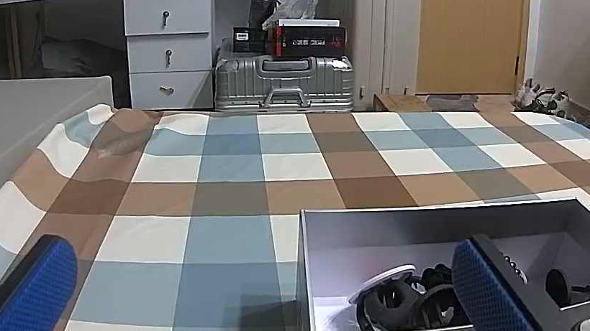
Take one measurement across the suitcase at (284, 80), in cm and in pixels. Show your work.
Physical size ≈ 46.8 cm
Edges: (214, 80), (352, 80)
Size in the image = 352 - 214 = 138 px
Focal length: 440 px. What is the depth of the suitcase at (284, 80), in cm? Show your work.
Distance = focal length × physical size / size in the image = 440 × 46.8 / 138 = 149.2 cm
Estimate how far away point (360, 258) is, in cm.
23.9
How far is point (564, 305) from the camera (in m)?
0.179
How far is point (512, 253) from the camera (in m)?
0.238
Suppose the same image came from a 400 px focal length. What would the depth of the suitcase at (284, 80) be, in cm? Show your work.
Distance = focal length × physical size / size in the image = 400 × 46.8 / 138 = 135.7 cm
